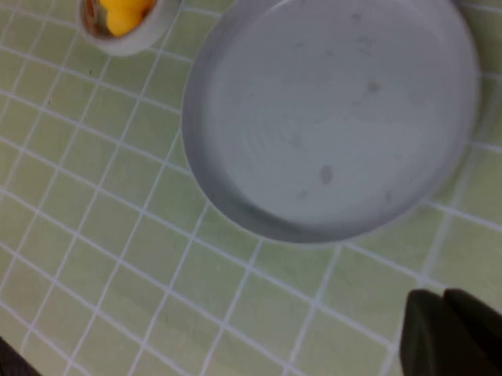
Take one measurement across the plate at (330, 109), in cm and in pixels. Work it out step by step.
Physical size ≈ 18.9 cm
Edge pixels: (182, 121), (474, 121)
Size in the image = 474 - 182 = 292 px
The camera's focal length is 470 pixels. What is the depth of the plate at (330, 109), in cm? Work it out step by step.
Depth = focal length * physical size / size in the image = 470 * 18.9 / 292 = 30.4 cm
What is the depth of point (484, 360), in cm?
8.5
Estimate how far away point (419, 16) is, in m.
0.298
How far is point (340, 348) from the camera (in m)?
0.275
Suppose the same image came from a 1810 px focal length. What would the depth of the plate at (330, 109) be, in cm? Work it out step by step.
Depth = focal length * physical size / size in the image = 1810 * 18.9 / 292 = 117.2 cm
